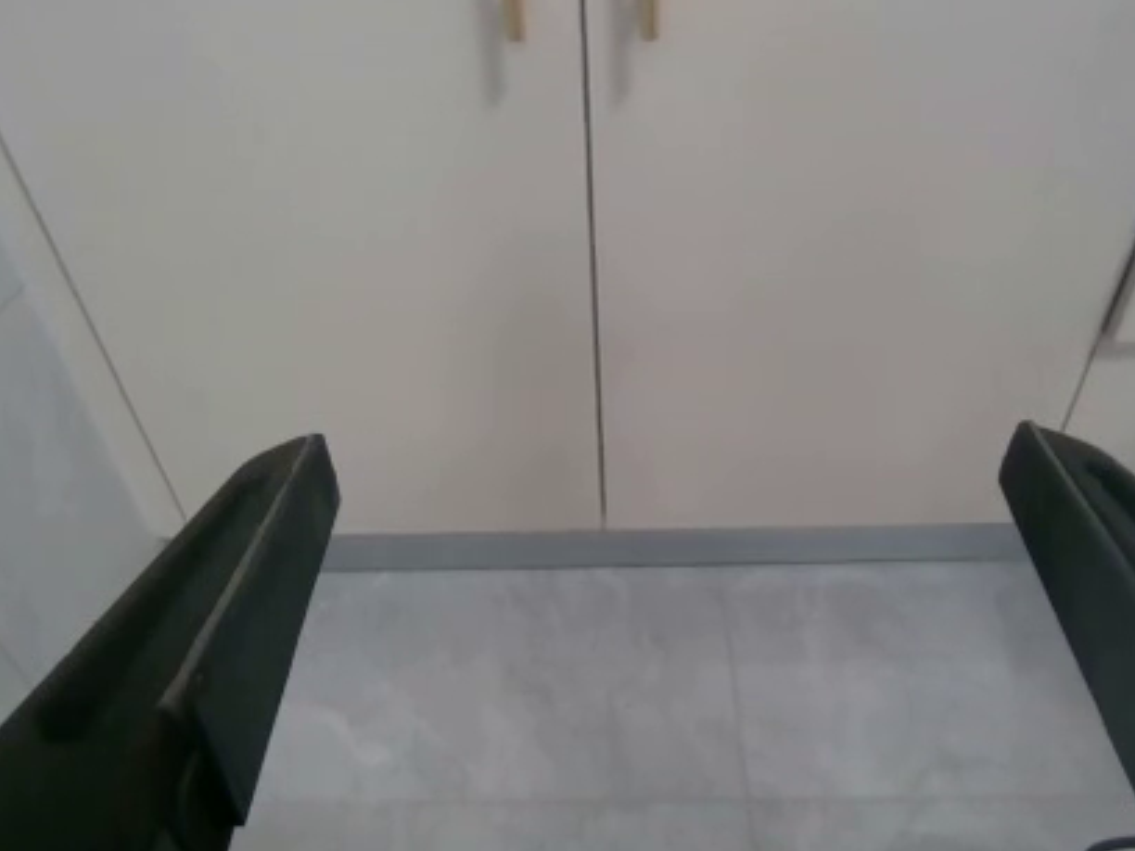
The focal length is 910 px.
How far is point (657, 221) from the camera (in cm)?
67.5
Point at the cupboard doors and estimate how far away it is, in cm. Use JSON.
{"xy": [835, 240], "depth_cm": 68.6}
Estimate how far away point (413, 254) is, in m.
0.692
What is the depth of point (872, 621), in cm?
94.8
